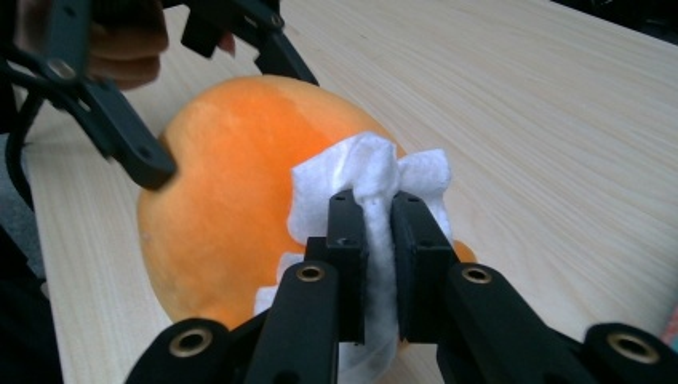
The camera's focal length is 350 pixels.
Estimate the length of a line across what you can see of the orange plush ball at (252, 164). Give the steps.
Physical size: about 9.6 cm
Endpoints: (155, 293), (312, 87)
Size in pixels = sqrt((312 - 155)^2 + (293 - 87)^2) = 259 px
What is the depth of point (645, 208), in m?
0.236
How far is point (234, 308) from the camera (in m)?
0.107
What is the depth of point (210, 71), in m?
0.359
